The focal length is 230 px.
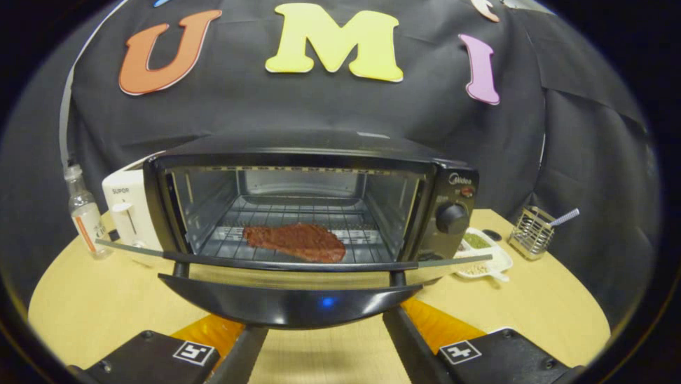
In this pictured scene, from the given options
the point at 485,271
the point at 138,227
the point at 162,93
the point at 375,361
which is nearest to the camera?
the point at 375,361

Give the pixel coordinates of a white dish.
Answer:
[482, 253]

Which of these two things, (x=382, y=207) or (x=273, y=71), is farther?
(x=273, y=71)

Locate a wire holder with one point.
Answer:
(532, 233)

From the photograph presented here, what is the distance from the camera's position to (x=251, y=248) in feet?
0.84

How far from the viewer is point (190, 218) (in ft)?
0.70

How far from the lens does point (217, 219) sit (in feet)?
0.97

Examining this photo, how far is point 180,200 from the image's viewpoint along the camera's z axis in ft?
0.64

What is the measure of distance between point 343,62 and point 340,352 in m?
0.64

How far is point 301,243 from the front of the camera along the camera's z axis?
26.0 cm

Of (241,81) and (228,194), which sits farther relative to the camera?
(241,81)

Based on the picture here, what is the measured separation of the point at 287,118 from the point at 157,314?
0.51m

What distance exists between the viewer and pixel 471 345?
58mm

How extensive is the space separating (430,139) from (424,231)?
45.6cm

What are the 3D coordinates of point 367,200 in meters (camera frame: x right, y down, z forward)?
(0.050, 0.017, 0.412)

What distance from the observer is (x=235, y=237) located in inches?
10.93

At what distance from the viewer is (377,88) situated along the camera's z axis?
1.686 ft

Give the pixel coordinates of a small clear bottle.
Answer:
[84,213]

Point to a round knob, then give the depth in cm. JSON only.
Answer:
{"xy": [451, 219], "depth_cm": 20.6}

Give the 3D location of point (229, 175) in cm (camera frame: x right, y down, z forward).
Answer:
(-18.5, -3.5, 34.6)

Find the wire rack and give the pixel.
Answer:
(288, 217)

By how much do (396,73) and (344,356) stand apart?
0.67m

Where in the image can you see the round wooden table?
[85,305]
